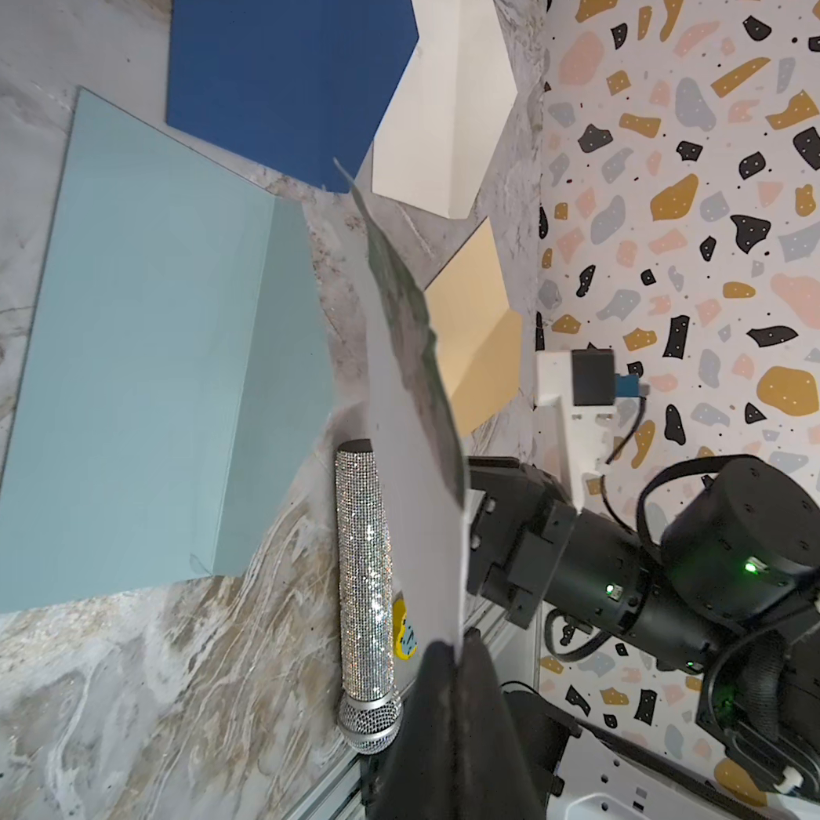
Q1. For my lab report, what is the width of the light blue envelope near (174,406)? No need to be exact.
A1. 0.18 m.

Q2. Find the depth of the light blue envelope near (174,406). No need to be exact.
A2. 0.29 m.

